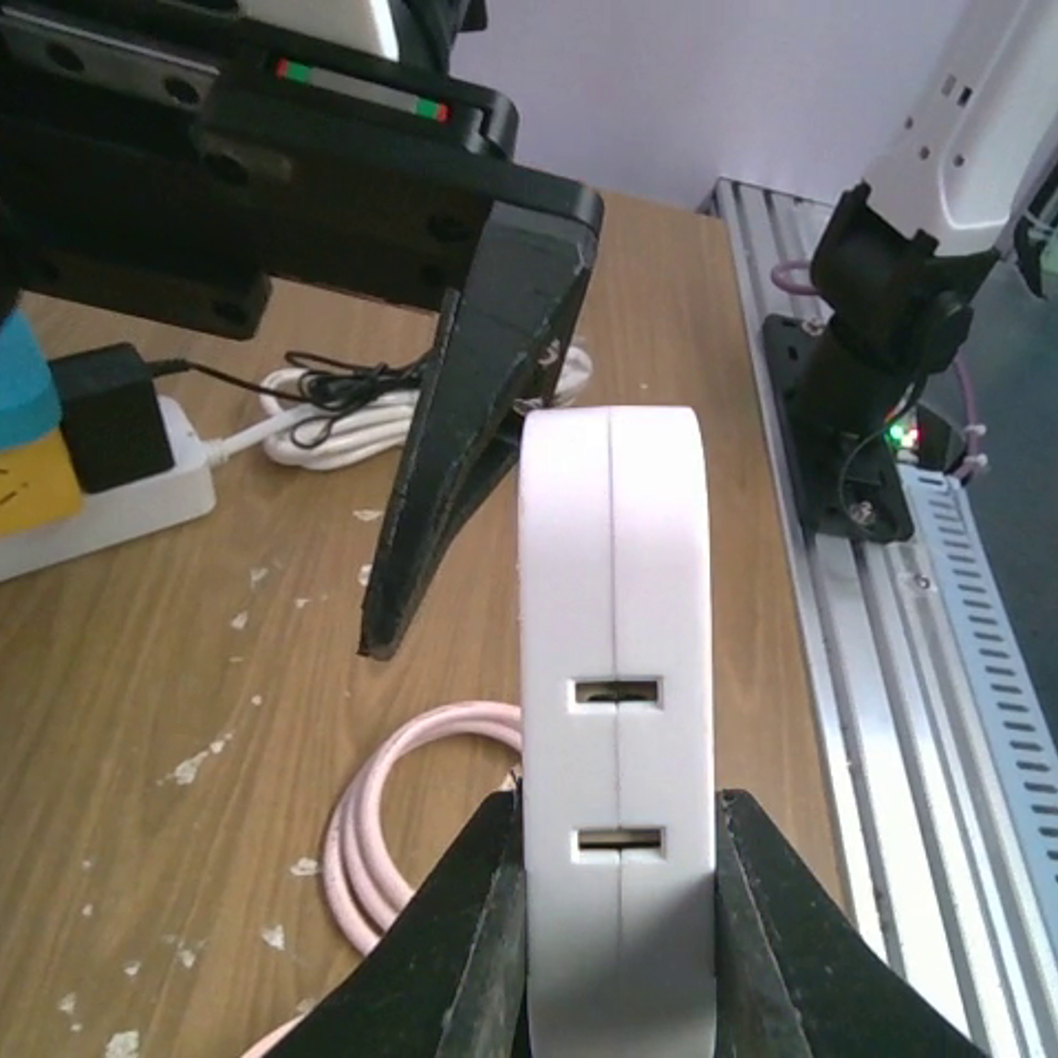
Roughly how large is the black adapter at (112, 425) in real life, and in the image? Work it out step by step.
Actual size ~ 5.4 cm
Endpoints: (93, 351), (128, 484)
Size in pixels = sqrt((128 - 93)**2 + (484 - 351)**2) = 138 px
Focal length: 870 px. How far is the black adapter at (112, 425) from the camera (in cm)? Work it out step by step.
Depth = focal length * actual size / size in pixels = 870 * 5.4 / 138 = 34.0 cm
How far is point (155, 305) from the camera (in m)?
0.188
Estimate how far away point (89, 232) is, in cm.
17.8
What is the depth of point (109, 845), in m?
0.292
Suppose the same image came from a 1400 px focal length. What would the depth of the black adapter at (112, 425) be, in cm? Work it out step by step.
Depth = focal length * actual size / size in pixels = 1400 * 5.4 / 138 = 54.8 cm
